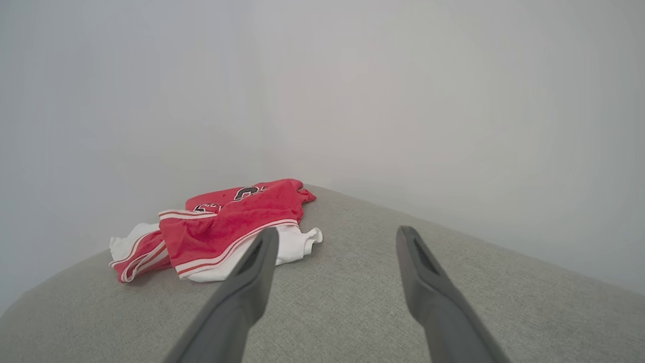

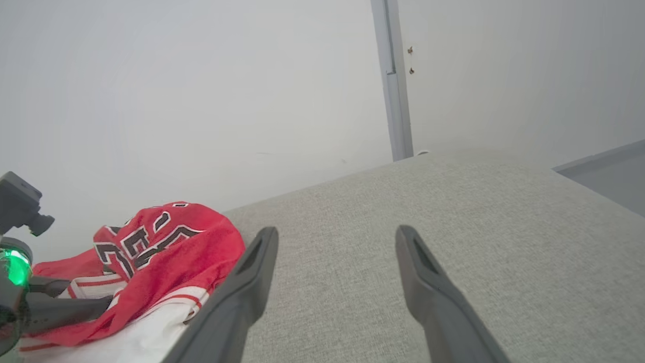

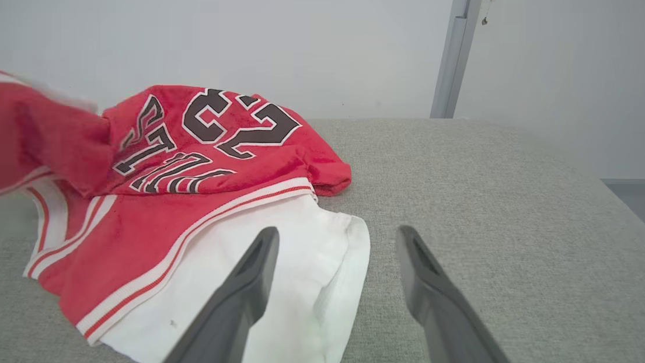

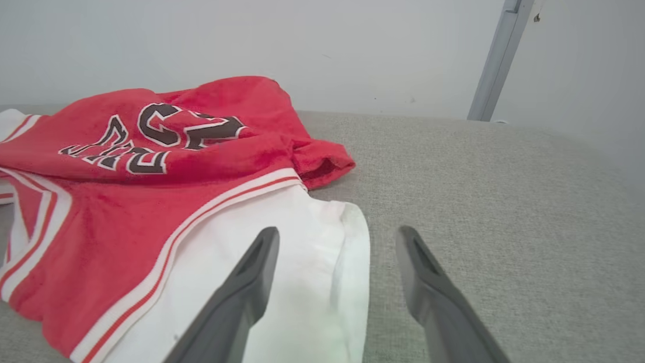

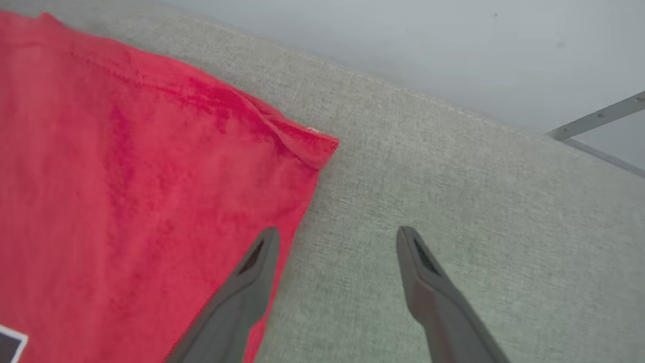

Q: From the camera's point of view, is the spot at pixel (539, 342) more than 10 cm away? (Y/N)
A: Y
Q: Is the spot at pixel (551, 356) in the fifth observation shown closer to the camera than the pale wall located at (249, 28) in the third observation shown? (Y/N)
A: Y
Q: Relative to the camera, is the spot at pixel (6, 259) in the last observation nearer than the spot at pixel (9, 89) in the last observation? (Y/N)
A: Y
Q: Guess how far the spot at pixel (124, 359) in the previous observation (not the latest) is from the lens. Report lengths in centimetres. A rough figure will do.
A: 14
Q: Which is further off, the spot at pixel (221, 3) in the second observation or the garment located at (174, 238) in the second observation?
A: spot at pixel (221, 3) in the second observation
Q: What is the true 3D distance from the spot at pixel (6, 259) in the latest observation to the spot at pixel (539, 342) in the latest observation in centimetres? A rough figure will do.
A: 31
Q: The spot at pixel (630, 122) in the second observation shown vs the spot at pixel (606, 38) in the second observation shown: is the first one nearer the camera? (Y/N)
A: N
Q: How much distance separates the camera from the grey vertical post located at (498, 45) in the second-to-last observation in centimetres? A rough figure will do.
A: 46
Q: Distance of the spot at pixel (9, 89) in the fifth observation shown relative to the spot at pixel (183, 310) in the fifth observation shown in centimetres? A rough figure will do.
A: 17
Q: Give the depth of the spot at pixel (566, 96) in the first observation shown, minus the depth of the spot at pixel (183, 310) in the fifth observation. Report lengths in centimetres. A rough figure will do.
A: 21
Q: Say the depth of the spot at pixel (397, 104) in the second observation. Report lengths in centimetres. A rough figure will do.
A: 61
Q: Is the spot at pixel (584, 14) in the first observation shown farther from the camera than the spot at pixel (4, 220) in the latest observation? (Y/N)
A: Y
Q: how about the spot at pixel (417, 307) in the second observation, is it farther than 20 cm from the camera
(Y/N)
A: N
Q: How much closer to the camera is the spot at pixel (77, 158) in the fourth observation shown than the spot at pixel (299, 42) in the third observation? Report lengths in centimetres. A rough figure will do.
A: 26
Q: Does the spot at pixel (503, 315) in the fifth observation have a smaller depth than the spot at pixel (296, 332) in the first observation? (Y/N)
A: Y
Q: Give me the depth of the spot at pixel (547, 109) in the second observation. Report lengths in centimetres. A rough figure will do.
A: 69
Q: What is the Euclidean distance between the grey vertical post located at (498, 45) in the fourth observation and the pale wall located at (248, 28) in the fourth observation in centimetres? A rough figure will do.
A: 41
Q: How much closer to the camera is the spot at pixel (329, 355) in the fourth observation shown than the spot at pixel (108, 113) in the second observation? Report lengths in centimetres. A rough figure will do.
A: 35
